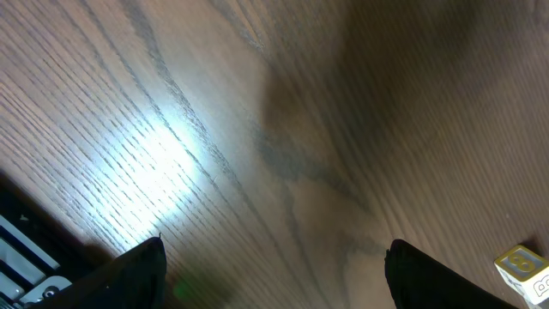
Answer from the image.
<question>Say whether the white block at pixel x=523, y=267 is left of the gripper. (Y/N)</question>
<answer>N</answer>
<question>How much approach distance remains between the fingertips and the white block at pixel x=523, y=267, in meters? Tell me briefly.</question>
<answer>Close to 0.104 metres.</answer>
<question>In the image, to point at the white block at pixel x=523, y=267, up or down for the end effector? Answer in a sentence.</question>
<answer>Head down to aim at the white block at pixel x=523, y=267.</answer>
